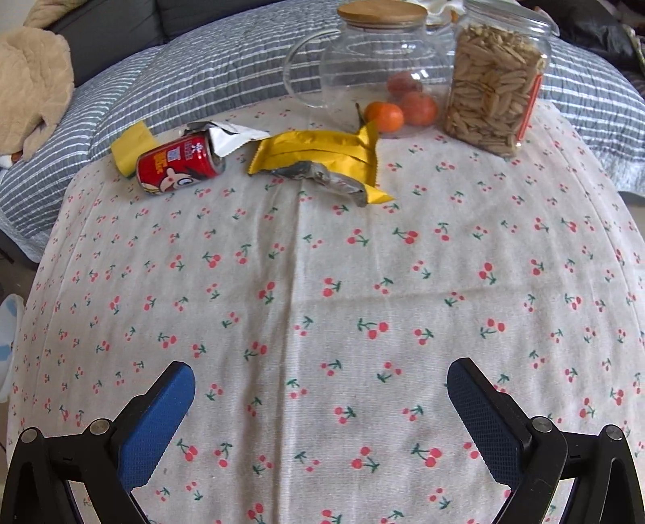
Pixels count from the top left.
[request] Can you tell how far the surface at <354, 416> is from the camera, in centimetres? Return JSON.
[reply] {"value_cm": 15.7}
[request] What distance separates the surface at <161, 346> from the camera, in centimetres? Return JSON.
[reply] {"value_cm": 19.9}
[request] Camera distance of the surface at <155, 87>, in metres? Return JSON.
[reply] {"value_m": 0.349}
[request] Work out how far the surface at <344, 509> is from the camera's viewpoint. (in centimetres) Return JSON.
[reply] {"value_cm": 12.8}
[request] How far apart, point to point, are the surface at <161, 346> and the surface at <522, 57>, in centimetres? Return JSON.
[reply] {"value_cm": 37.0}
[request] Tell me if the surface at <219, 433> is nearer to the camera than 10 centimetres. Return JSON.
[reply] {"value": false}
